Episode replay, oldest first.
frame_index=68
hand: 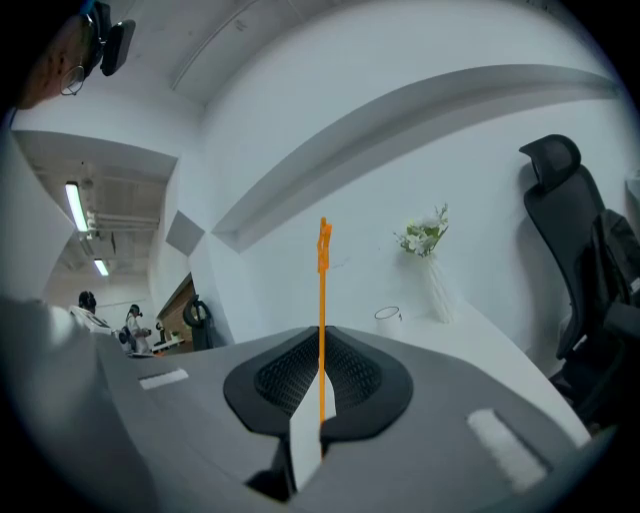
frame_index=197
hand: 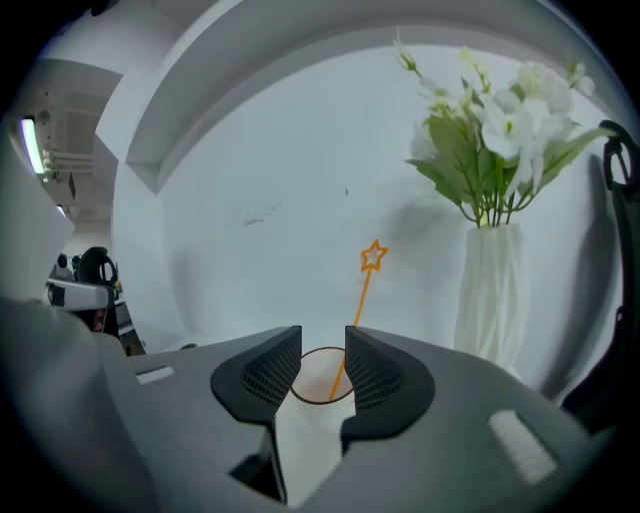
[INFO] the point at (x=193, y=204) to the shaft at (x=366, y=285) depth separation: 11 centimeters
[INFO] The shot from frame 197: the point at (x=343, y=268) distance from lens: 22 centimeters
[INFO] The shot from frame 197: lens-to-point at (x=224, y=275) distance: 31 centimeters
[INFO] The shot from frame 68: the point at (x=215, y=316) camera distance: 72 centimeters
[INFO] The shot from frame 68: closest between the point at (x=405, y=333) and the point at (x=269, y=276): The point at (x=405, y=333)
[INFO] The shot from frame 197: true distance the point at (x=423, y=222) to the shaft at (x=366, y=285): 12 centimeters
